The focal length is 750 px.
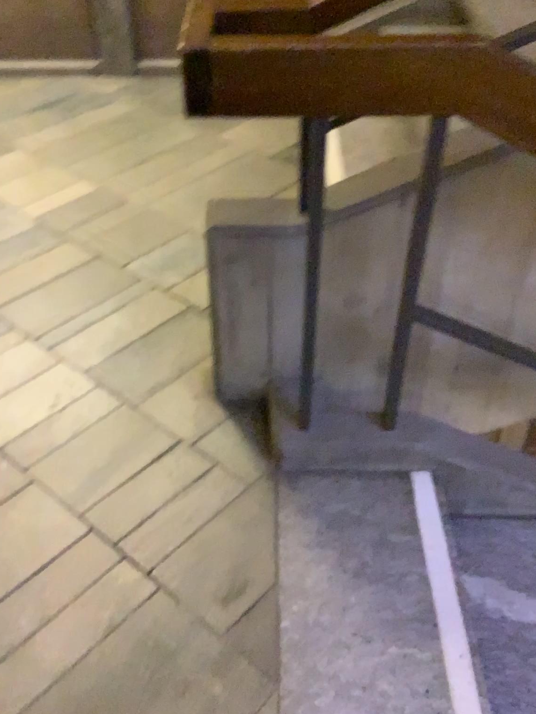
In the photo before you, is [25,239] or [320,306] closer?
[320,306]

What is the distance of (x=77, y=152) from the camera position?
10.0 ft

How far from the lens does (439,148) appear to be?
154cm

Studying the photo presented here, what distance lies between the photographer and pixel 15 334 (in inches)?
83.5

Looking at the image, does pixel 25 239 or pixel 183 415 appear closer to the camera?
pixel 183 415

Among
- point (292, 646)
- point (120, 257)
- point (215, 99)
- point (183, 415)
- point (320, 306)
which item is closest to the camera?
point (215, 99)

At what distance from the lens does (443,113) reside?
127 centimetres

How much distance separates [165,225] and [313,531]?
136 centimetres

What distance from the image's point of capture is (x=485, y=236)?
1.59 meters

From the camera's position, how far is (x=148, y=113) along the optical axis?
11.0 ft

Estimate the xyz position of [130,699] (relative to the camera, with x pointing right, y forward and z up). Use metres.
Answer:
(-0.24, 1.31, -0.60)

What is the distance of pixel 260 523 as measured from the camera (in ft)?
5.29

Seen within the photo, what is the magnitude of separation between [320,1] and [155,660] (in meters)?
1.21

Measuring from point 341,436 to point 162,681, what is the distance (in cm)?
66

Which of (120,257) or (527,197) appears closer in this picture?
(527,197)

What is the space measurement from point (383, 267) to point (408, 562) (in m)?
0.62

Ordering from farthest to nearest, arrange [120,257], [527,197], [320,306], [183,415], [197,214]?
[197,214] → [120,257] → [183,415] → [320,306] → [527,197]

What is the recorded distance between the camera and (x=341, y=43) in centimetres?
118

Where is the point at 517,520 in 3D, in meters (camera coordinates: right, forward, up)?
(0.60, 1.81, -0.39)

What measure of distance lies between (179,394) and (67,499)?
405 mm

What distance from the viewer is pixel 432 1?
10.6 feet

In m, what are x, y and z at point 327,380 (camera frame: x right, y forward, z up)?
(0.15, 1.84, -0.06)

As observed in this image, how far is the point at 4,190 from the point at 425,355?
5.91 feet
